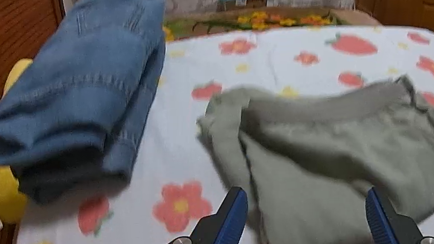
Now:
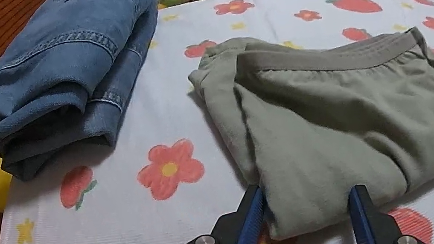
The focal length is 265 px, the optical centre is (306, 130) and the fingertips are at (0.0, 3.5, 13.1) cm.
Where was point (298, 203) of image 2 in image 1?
[293, 240]
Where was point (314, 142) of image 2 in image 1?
[308, 189]
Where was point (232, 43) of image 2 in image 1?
[236, 93]
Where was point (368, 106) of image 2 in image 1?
[356, 158]
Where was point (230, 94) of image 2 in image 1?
[235, 142]
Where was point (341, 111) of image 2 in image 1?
[332, 163]
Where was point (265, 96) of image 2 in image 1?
[267, 145]
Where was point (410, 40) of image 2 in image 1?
[400, 89]
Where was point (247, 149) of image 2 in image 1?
[250, 193]
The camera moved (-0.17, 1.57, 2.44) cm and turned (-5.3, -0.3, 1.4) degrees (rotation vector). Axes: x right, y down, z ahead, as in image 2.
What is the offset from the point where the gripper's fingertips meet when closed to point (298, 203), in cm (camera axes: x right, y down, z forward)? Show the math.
Match in image 1: (293, 240)
Lens distortion: too large to triangulate
Depth by eye ≈ 11.7 cm
Right of the camera = (x - centre x) * depth / focal length = (298 - 306) * 11.7 / 265 = -0.4 cm
Down from the camera = (y - centre y) * depth / focal length = (203 - 130) * 11.7 / 265 = 3.2 cm
From the fingertips = (right, down, depth) - fingertips = (-0.4, 3.2, 11.7) - (0.0, 3.5, 13.1) = (-0.4, -0.3, -1.4) cm
Would closing now pinch that exact spot? yes
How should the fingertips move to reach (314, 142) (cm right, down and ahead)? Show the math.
Match in image 1: (308, 189)
Lens distortion: small
Without the rotation = (308, 189) rotated by (5.3, 0.3, -1.4) degrees = (310, 164)
Shift in y = 164 - 142 = 22 px
Pixels from centre = 164 - 130 = 34 px
Depth = (focal length * move down - pixels from centre * move ahead) / shift = (265 * 1.57 - 34 * 2.44) / 22 = (416.05 - 82.96) / 22 = 333.09 / 22 = 15.1 cm
Right of the camera = (x - centre x) * depth / focal length = (314 - 306) * 15.1 / 265 = 0.5 cm
Down from the camera = (y - centre y) * depth / focal length = (142 - 130) * 15.1 / 265 = 0.7 cm
From the fingertips = (right, down, depth) - fingertips = (0.5, 0.7, 15.1) - (0.0, 3.5, 13.1) = (0.5, -2.8, 2.0) cm
Would closing now pinch that exact spot? no
